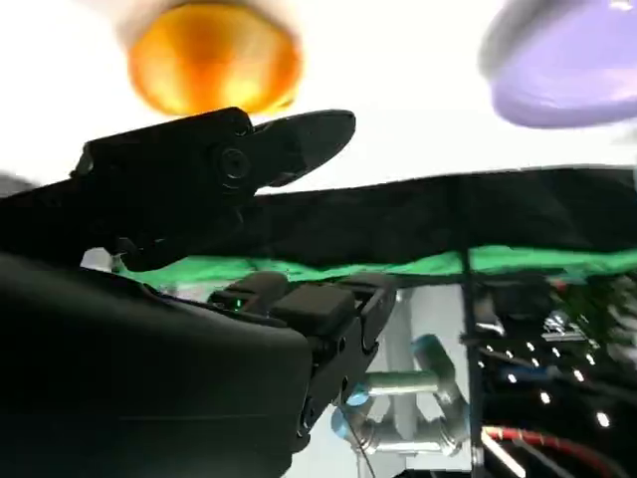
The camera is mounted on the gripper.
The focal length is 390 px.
1. Of the spot at 465,158 and the plate at 572,70, which sits deeper in the scene?
The spot at 465,158.
2. i need the depth for the spot at 594,32
Use m.
Roughly 0.231m.
3. Measure the straight-line distance from the plate at 572,70 to the spot at 545,258. Use m.
Roughly 0.729m.
4. Please tell me the depth of the spot at 615,412 as seen from the camera. Use m.
Roughly 4.298m.
5. What's the depth of the spot at 545,258 in this frame, in m?
Roughly 0.887m.
6. Which sits further from the lens, the spot at 275,56 or the spot at 524,150?
The spot at 524,150.
